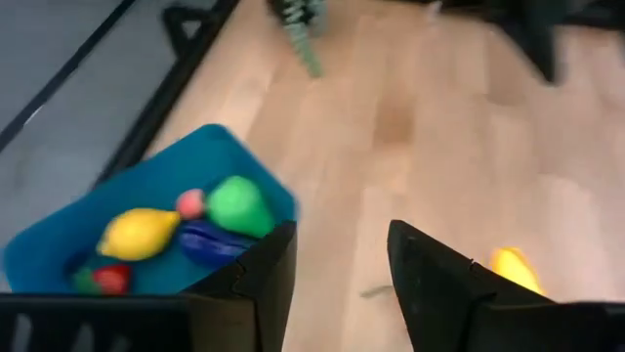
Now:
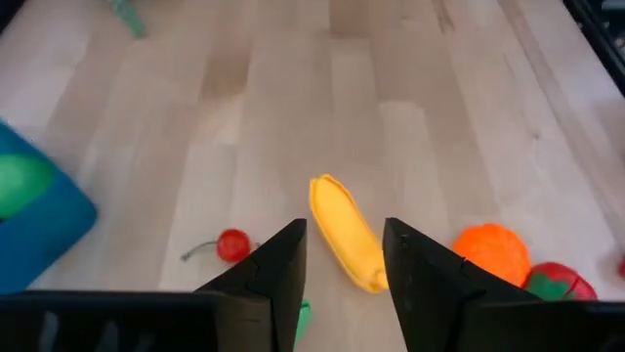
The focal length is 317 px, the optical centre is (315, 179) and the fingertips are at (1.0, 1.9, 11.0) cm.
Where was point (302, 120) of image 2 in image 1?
[465, 181]
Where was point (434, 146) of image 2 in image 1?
[600, 229]
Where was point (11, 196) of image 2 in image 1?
[240, 215]
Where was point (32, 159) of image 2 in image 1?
[250, 182]
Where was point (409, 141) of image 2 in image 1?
[573, 219]
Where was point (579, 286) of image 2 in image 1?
out of view
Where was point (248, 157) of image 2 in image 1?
[417, 209]
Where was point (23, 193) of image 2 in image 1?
[250, 215]
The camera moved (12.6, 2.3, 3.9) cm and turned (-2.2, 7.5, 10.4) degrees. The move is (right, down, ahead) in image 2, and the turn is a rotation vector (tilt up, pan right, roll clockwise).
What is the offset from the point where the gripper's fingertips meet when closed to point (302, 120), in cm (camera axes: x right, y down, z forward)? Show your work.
In image 1: (465, 181)
Lens distortion: small
Without the rotation = (465, 181) rotated by (2.2, -7.5, -10.4) degrees = (414, 147)
Disparity in x = 414 - 302 = 112 px
Pixels from centre = 414 - 315 = 99 px
Depth = (focal length * move right - pixels from centre * move ahead) / disparity = (317 * 12.6 - 99 * 3.9) / 112 = (3994.2 - 386.1) / 112 = 3608.1 / 112 = 32.2 cm
Right of the camera = (x - centre x) * depth / focal length = (302 - 315) * 32.2 / 317 = -1.3 cm
Down from the camera = (y - centre y) * depth / focal length = (120 - 179) * 32.2 / 317 = -6.0 cm
Offset = (right, down, depth) - fingertips = (-1.3, -6.0, 32.2) - (1.0, 1.9, 11.0) = (-2.3, -7.9, 21.2) cm
Between the fingers? no
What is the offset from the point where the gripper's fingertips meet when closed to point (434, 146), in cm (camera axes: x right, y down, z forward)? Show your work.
In image 1: (600, 229)
Lens distortion: small
Without the rotation = (600, 229) rotated by (2.2, -7.5, -10.4) degrees = (535, 169)
Disparity in x = 535 - 434 = 101 px
Pixels from centre = 535 - 315 = 220 px
Depth = (focal length * move right - pixels from centre * move ahead) / disparity = (317 * 12.6 - 220 * 3.9) / 101 = (3994.2 - 858) / 101 = 3136.2 / 101 = 31.1 cm
Right of the camera = (x - centre x) * depth / focal length = (434 - 315) * 31.1 / 317 = 11.7 cm
Down from the camera = (y - centre y) * depth / focal length = (146 - 179) * 31.1 / 317 = -3.2 cm
Offset = (right, down, depth) - fingertips = (11.7, -3.2, 31.1) - (1.0, 1.9, 11.0) = (10.7, -5.1, 20.1) cm
Between the fingers? no
